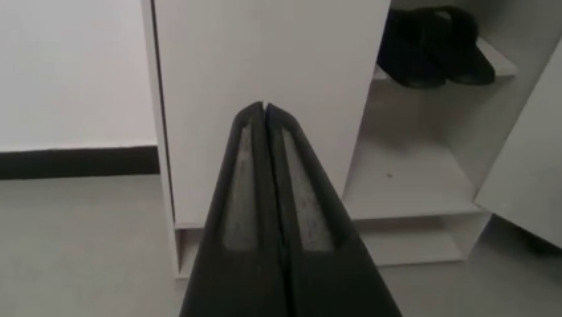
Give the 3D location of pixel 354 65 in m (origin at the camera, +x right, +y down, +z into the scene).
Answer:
(0.078, -0.101, 0.479)

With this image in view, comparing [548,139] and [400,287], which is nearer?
[548,139]

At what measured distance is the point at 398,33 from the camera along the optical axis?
637 millimetres

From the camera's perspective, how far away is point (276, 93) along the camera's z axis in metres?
0.477

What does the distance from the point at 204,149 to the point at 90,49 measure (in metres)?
0.319

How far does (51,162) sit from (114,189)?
0.427ft

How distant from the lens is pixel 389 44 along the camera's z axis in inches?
23.88

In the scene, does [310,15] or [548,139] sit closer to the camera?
[310,15]

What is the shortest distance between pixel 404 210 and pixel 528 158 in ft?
0.583

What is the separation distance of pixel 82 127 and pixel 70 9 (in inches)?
8.83

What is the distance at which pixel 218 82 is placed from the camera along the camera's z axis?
1.476 feet

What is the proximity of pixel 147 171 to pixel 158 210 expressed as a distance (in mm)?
93

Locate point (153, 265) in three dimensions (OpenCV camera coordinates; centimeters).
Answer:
(-21.6, 18.0, 71.3)

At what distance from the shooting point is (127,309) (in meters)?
0.658

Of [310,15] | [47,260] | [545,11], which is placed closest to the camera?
[310,15]

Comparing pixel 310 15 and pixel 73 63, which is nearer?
pixel 310 15

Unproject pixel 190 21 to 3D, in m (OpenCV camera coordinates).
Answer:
(-0.087, -0.129, 0.397)

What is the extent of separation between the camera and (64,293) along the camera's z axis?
661mm

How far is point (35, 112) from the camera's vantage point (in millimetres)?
716

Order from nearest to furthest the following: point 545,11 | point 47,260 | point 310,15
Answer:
point 310,15, point 545,11, point 47,260

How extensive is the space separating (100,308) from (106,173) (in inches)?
10.54

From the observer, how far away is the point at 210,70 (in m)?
0.437

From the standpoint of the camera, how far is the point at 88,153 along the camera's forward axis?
0.784m
